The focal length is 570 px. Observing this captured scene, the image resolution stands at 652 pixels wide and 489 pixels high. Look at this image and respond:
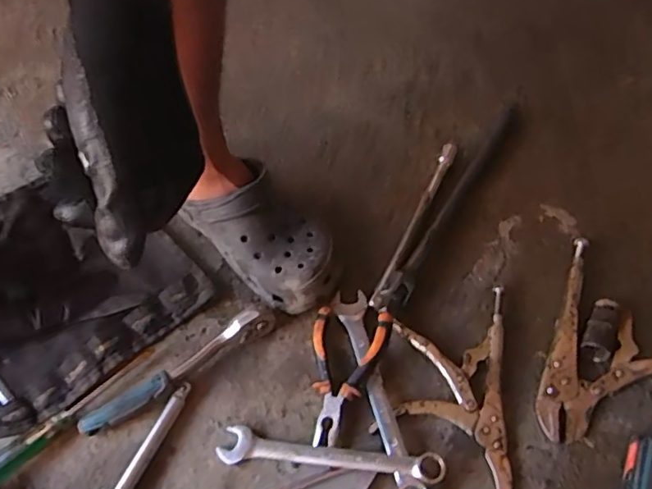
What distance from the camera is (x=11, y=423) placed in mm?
532

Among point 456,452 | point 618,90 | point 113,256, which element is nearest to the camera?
point 113,256

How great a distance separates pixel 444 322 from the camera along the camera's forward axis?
1.938 feet

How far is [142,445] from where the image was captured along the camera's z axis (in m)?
0.53

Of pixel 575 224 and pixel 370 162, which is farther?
pixel 370 162

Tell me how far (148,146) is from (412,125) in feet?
1.69

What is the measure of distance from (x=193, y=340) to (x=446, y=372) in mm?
258

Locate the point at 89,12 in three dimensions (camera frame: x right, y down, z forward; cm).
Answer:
(-10.8, -10.6, 27.3)

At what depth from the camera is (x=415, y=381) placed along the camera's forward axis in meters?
0.55

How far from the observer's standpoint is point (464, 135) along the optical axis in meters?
0.72

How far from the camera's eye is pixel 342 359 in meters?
0.57

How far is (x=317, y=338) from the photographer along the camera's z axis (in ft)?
1.85

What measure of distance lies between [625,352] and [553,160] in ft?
0.87

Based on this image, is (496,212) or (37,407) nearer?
(37,407)

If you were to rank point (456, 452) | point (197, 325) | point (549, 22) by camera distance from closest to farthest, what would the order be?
point (456, 452)
point (197, 325)
point (549, 22)

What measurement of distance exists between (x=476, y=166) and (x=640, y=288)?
0.24 m

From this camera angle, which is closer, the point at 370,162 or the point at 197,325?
the point at 197,325

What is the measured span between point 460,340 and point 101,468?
0.36 meters

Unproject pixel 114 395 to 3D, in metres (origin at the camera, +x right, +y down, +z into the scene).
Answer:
(-0.204, 0.148, 0.562)

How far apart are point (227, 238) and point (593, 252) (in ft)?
1.34

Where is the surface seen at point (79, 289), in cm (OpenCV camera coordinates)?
(-14.3, 2.7, 34.2)

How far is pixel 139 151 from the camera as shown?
290 mm

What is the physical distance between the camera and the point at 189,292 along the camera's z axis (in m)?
0.61
